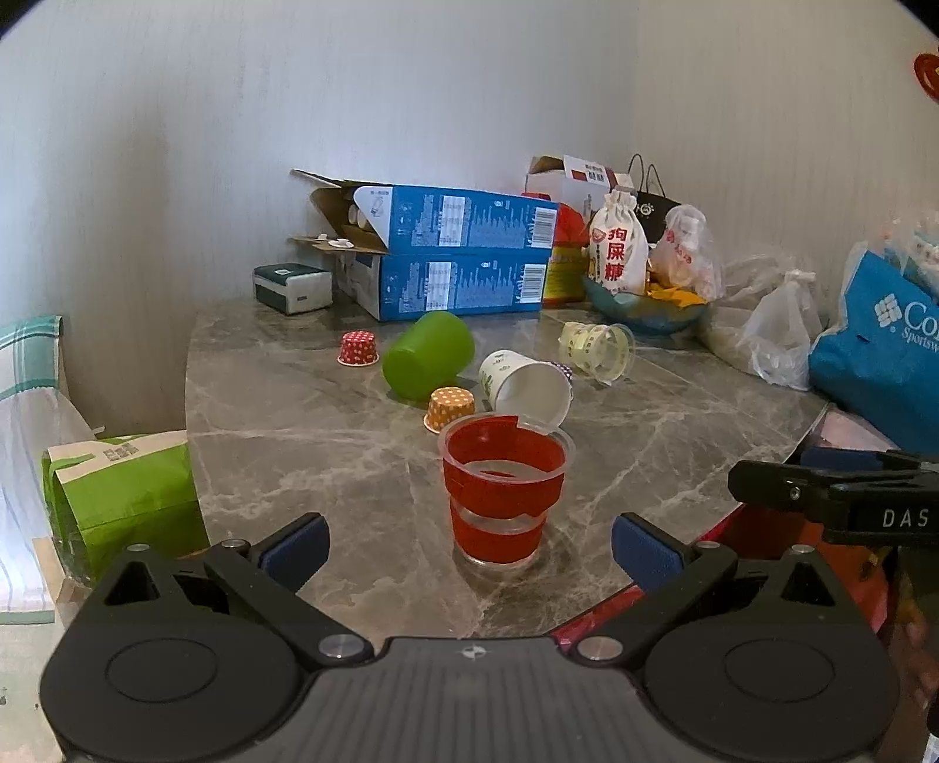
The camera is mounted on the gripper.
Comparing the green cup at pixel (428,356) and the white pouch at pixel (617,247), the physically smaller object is the green cup.
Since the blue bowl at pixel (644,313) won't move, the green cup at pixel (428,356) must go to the right in the image to meet it.
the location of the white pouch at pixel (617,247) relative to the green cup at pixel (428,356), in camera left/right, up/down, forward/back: 289 millimetres right, 226 millimetres up and 258 millimetres forward
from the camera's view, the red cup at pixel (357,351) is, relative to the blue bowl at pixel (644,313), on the left.
